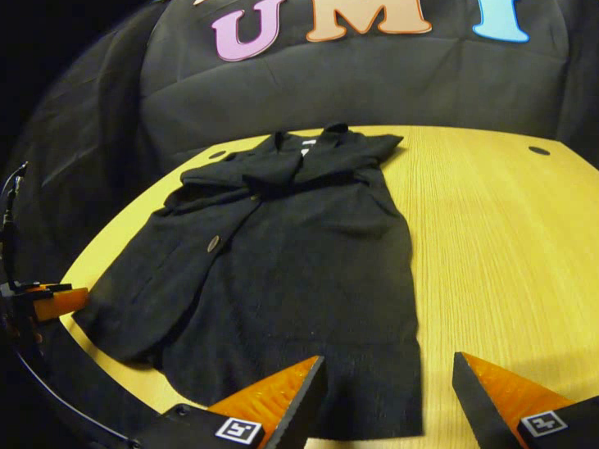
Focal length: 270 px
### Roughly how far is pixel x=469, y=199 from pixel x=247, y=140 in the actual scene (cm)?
Approximately 72.1cm.

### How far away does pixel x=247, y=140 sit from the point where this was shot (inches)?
The depth is 32.9in.

